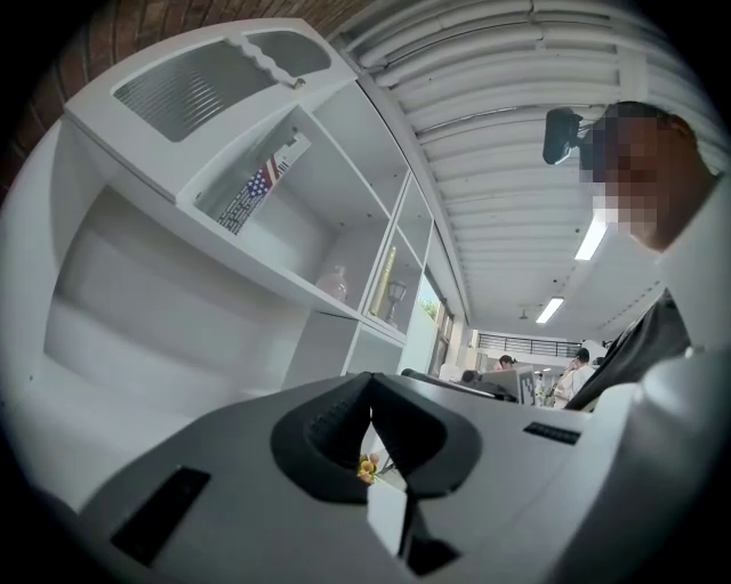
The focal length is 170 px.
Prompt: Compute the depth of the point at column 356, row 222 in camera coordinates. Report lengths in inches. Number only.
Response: 22.5

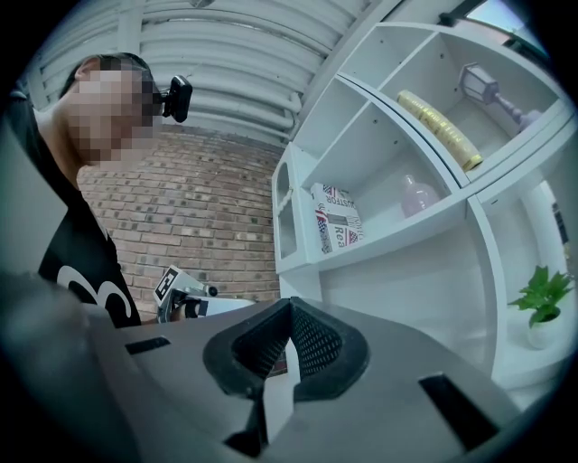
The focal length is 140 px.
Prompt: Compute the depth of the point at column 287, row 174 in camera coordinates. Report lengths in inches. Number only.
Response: 29.9

